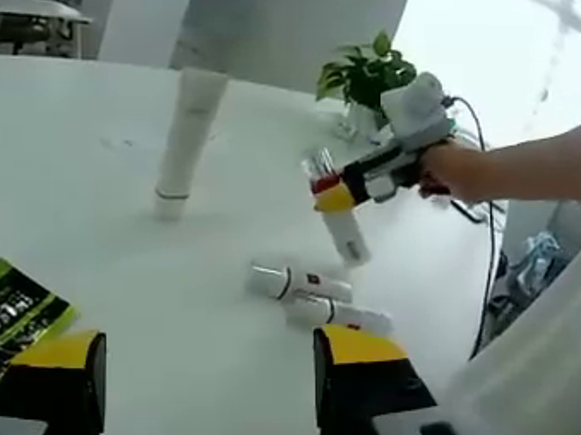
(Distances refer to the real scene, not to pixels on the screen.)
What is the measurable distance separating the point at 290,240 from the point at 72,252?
287 mm

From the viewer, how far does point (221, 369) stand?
0.28 meters

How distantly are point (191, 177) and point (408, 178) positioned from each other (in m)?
0.25

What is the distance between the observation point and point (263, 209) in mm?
545

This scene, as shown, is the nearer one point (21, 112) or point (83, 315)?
point (83, 315)

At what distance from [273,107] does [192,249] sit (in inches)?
35.67

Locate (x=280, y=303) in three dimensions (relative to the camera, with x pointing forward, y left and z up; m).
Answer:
(0.383, 0.008, -0.093)

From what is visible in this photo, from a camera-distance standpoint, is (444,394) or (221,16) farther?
(221,16)

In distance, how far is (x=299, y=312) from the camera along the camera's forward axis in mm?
366

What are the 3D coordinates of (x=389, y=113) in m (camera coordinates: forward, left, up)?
(0.388, -0.116, 0.112)

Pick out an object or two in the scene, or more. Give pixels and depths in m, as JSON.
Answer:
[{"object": "tall white tube", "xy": [187, 136], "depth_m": 0.371}]

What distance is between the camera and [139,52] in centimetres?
246.6

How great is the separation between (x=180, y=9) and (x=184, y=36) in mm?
952

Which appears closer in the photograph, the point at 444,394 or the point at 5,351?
the point at 5,351

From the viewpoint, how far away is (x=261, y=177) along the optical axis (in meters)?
0.64

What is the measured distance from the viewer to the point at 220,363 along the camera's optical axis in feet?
0.94

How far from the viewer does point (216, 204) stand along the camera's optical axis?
1.641ft

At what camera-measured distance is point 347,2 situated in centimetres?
248.9
